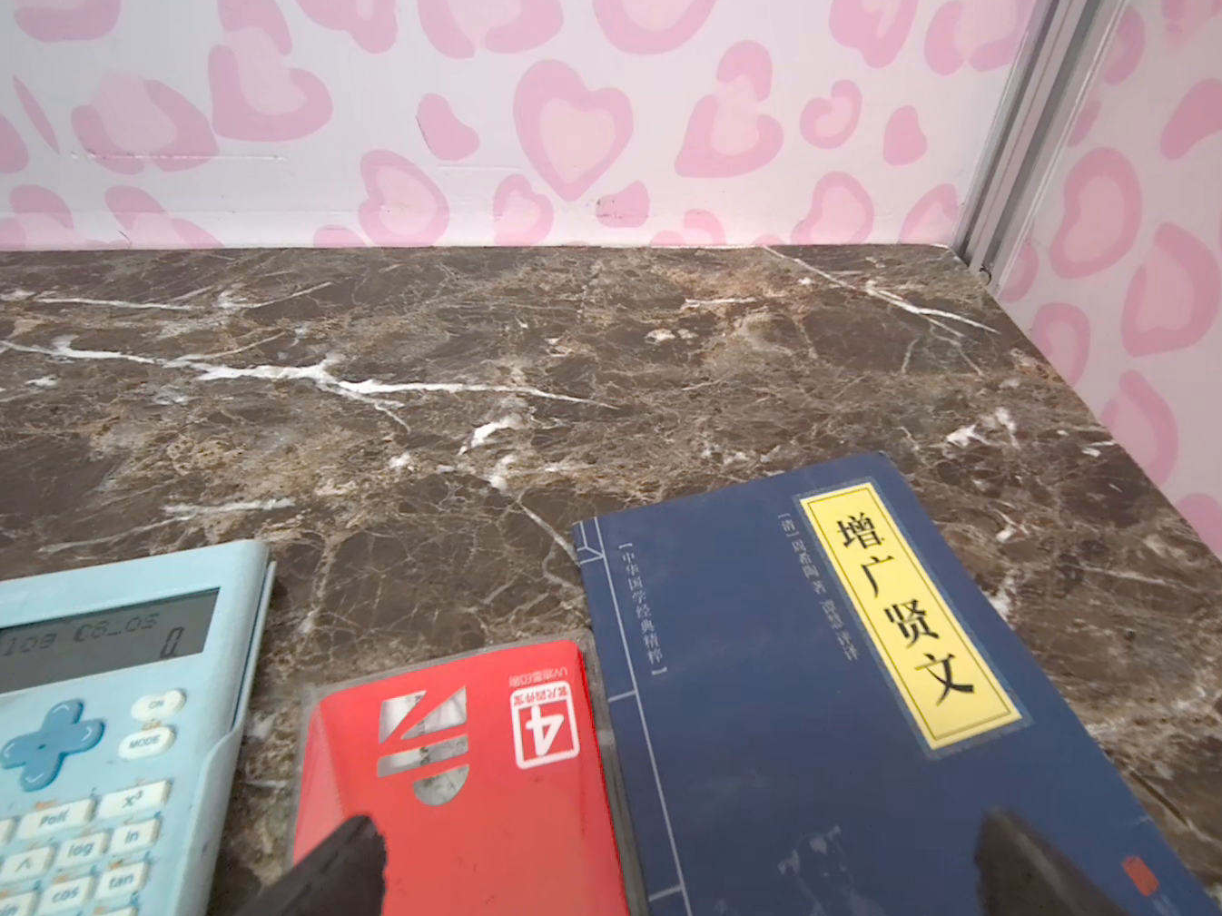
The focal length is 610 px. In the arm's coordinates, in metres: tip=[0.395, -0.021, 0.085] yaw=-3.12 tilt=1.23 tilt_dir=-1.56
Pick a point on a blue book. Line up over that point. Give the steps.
Blue book: at (849, 719)
Spot straight below the gripper: (662, 914)
Error right in the picture ≈ 0.055 m
Error up in the picture ≈ 0.044 m
Picture right, in the arm's axes = (cos(yaw), sin(yaw)) = (cos(-3.12), sin(-3.12)) = (-1.000, -0.022)
Picture up, in the arm's axes = (-sin(yaw), cos(yaw)) = (0.022, -1.000)
Move = error right × picture right + error up × picture up = 0.055 × (-1.000, -0.022) + 0.044 × (0.022, -1.000) = (-0.054, -0.045) m
Target = tip + move = (0.395, -0.021) + (-0.054, -0.045) = (0.341, -0.066) m
Length of the move = √((-0.054)² + (-0.045)²) = 0.070 m
Lined up already (within 0.02 m)? 0.070 ≥ 0.02, so no
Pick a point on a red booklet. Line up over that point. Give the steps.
Red booklet: at (472, 814)
Spot straight below the gripper: (662, 914)
Error right in the picture ≈ -0.050 m
Error up in the picture ≈ 0.020 m
Picture right, in the arm's axes = (cos(yaw), sin(yaw)) = (cos(-3.12), sin(-3.12)) = (-1.000, -0.022)
Picture up, in the arm's axes = (-sin(yaw), cos(yaw)) = (0.022, -1.000)
Move = error right × picture right + error up × picture up = -0.050 × (-1.000, -0.022) + 0.020 × (0.022, -1.000) = (0.050, -0.019) m
Target = tip + move = (0.395, -0.021) + (0.050, -0.019) = (0.445, -0.040) m
Length of the move = √(0.050² + (-0.019)²) = 0.053 m
Lined up already (within 0.02 m)? 0.053 ≥ 0.02, so no
